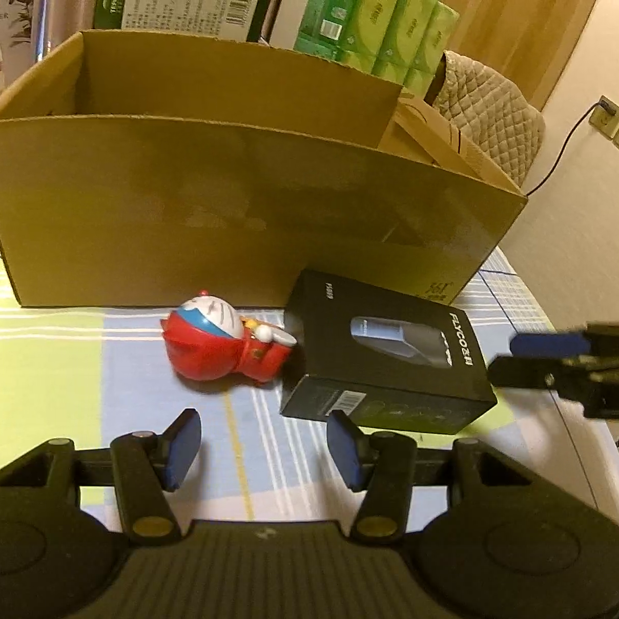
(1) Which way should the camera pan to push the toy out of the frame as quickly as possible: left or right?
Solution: right
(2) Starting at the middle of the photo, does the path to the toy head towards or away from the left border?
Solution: towards
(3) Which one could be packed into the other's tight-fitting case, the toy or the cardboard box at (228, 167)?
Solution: the toy
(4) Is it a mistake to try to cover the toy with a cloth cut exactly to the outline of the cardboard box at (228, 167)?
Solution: no
